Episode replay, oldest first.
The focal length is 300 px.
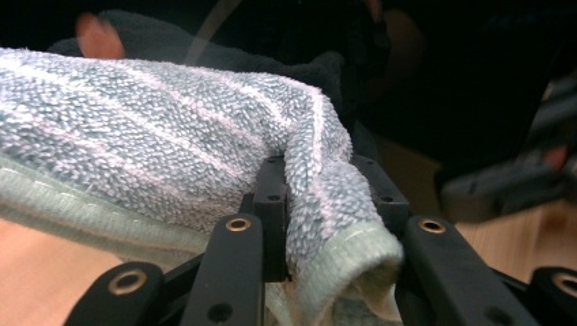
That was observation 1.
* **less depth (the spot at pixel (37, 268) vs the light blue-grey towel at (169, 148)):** light blue-grey towel at (169, 148)
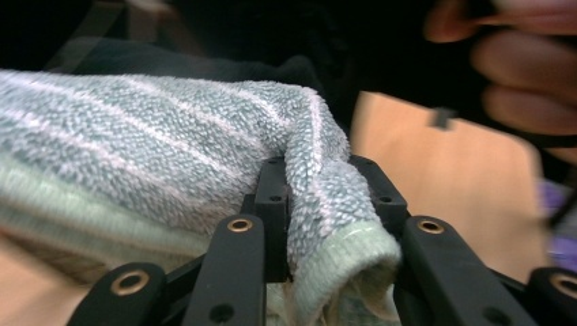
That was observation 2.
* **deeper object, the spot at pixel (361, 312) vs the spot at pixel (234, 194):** spot at pixel (234, 194)
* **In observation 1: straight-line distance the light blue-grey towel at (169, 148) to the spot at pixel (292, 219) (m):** 0.042
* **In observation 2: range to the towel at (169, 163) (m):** 0.094
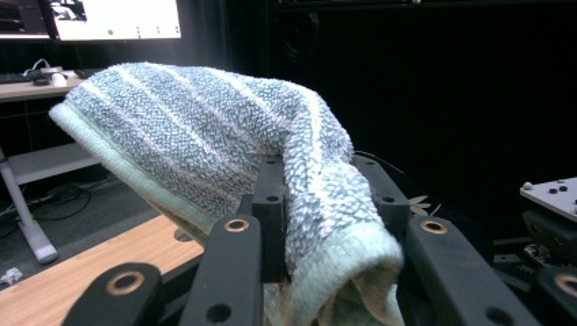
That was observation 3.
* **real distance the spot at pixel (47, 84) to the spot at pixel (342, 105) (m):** 1.233
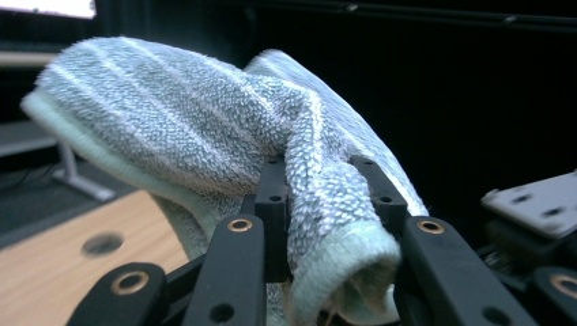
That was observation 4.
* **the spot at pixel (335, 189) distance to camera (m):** 0.077
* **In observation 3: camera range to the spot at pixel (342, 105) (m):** 1.327
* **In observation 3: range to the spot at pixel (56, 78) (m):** 1.222
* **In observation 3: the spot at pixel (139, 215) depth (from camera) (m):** 1.644
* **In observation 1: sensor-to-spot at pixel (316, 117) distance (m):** 0.094
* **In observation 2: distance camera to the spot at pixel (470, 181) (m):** 0.265
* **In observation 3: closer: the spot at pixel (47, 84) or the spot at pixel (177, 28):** spot at pixel (47, 84)
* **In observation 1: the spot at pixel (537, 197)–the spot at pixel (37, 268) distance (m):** 0.246
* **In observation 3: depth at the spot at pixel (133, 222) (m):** 1.583
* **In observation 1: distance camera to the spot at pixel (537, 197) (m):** 0.117
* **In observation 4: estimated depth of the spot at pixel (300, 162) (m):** 0.087
